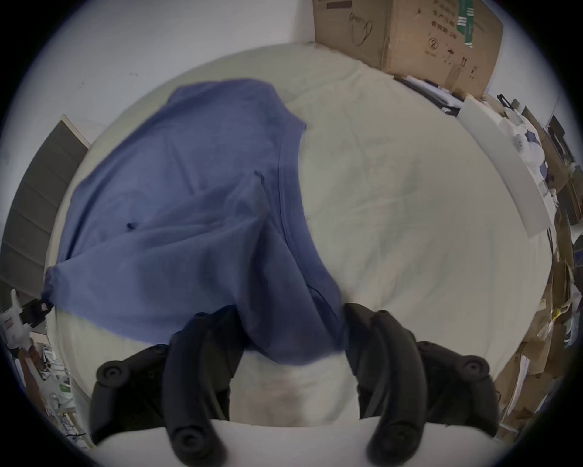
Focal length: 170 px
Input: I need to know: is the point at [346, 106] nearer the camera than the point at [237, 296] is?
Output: nope
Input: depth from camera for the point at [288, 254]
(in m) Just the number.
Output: 0.121
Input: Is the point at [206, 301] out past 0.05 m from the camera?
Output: yep
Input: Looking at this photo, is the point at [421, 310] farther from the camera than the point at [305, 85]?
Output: nope
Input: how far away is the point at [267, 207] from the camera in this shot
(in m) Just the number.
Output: 0.134
